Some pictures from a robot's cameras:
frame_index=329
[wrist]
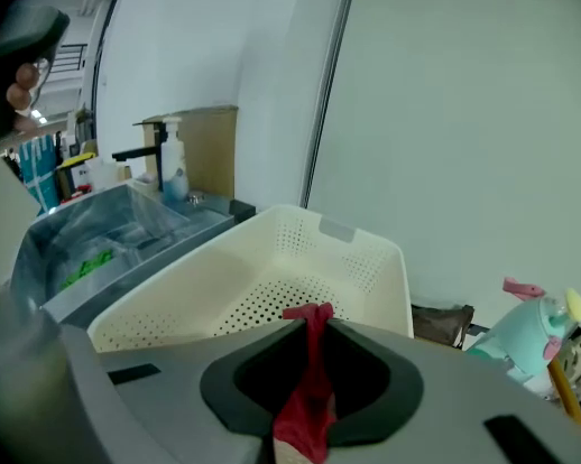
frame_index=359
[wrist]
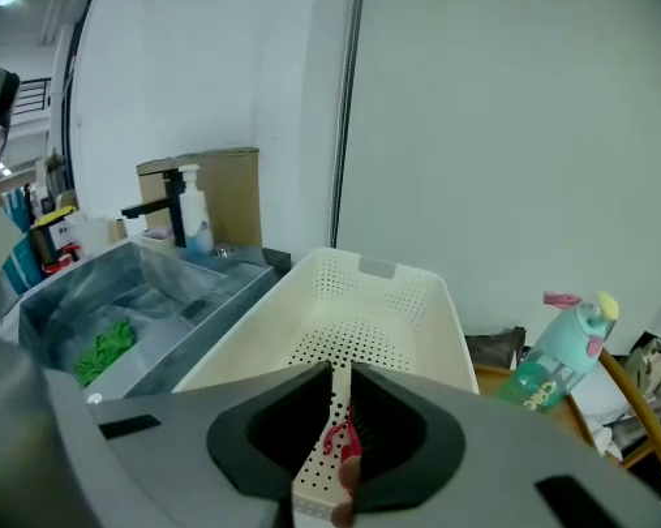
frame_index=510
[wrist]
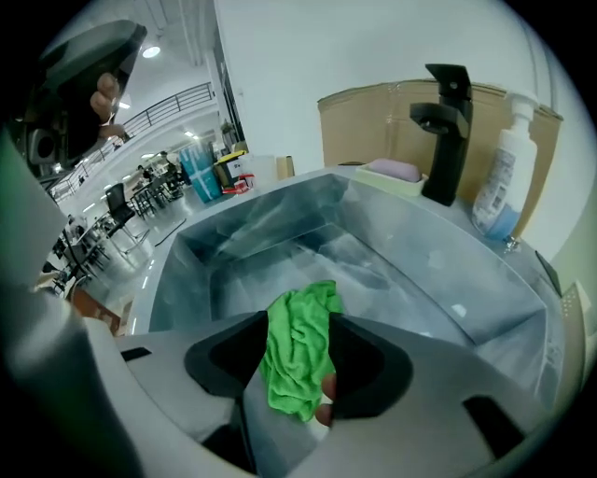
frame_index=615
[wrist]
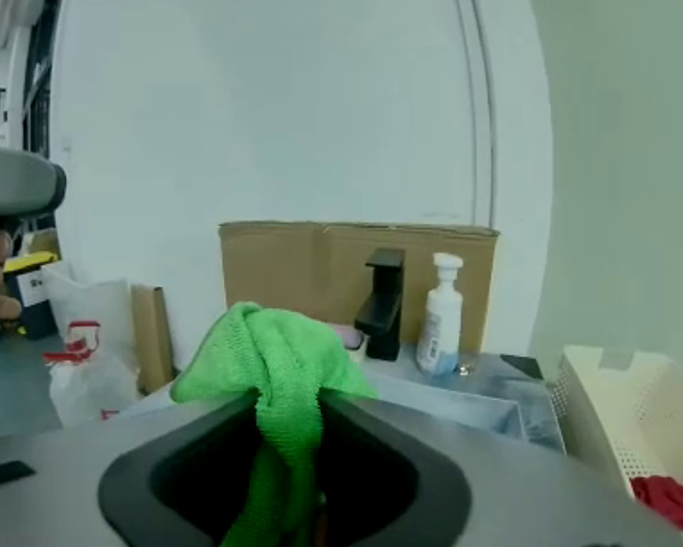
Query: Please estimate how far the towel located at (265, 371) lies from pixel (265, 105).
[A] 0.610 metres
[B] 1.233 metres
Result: A
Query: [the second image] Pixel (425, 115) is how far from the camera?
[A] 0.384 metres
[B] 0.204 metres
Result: A
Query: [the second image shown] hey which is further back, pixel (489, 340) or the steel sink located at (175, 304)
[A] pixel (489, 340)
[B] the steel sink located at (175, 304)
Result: A
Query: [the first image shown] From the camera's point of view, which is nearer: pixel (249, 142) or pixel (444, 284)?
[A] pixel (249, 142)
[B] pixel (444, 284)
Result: A
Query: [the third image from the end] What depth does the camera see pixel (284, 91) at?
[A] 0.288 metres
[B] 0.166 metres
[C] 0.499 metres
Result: A
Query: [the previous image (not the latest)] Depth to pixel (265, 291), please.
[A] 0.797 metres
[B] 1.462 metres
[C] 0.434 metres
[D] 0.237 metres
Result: D
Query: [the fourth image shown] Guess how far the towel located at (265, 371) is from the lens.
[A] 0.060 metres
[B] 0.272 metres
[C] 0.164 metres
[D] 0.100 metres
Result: D
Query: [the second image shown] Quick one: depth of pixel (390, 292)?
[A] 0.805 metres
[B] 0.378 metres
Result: B
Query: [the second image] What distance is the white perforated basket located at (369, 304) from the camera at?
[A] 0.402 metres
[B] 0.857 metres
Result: A
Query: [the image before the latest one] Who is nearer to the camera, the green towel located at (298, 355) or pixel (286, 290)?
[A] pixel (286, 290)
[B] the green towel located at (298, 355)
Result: B
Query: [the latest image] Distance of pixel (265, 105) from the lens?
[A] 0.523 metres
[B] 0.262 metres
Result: A
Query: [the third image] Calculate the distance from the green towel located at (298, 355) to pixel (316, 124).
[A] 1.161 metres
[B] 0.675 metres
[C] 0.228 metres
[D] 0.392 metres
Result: B
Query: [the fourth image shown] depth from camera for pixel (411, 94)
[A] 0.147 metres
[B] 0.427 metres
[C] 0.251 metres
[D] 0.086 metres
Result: B
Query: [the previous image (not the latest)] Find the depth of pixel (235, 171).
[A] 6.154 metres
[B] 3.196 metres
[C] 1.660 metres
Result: C
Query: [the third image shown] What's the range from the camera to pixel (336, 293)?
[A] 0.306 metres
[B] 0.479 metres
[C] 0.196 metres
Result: C
